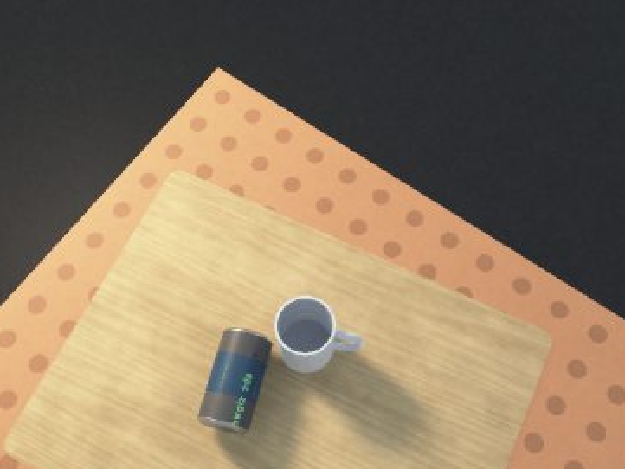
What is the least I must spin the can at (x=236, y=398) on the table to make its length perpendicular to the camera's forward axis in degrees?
76°.

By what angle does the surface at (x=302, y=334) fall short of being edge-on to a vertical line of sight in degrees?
90°.

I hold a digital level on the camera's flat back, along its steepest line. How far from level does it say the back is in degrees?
23°.

